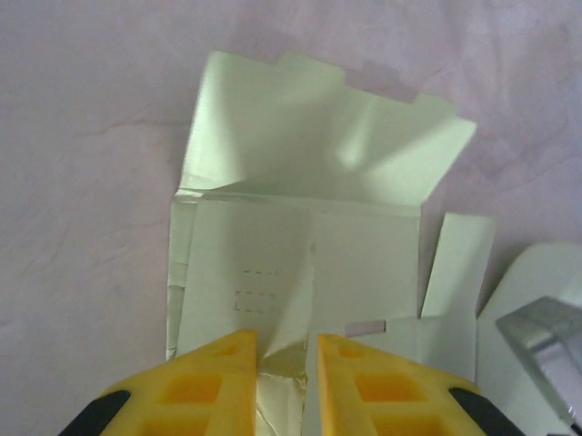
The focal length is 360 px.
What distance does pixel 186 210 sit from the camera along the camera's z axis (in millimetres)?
101

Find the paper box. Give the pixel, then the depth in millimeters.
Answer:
[300, 262], 110 millimeters

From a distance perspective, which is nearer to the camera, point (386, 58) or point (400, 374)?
point (400, 374)

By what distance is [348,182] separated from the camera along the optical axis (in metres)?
0.127

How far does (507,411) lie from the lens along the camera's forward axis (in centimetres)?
16.6

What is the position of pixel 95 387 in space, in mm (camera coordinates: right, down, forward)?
(-48, 43, 89)

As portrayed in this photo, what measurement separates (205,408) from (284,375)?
50 millimetres

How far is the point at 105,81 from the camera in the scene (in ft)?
0.296

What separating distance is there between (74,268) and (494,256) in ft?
0.583

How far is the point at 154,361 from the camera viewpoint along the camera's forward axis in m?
0.096

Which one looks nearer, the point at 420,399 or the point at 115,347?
the point at 420,399

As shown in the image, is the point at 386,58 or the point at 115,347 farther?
the point at 386,58

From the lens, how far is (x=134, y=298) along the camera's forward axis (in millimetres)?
94

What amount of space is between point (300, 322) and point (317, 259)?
0.89 inches

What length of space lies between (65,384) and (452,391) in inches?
3.43

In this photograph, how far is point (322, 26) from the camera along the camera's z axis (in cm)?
12.3

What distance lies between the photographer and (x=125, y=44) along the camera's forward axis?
0.303ft

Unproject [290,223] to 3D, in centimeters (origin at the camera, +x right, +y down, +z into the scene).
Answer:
(0.1, 0.1, 11.0)
